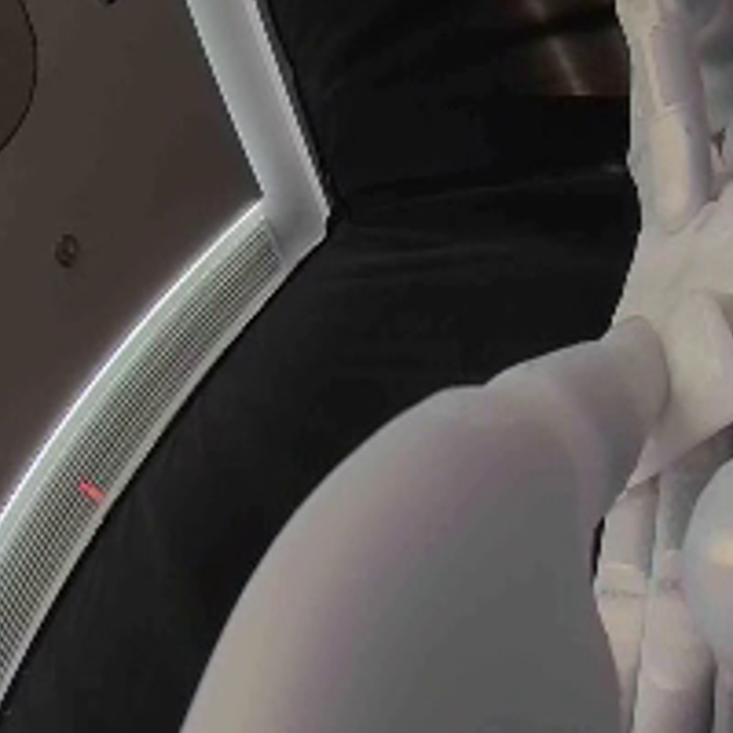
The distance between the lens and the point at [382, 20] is 4 ft.
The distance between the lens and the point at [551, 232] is 4 ft.
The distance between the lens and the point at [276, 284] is 6 ft.
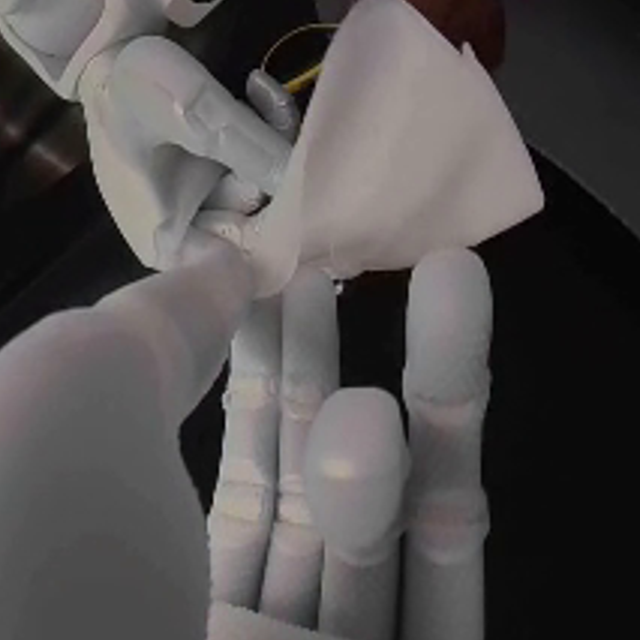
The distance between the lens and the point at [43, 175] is 3 ft.
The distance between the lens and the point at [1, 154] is 3 ft.
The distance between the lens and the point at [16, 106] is 3 ft.
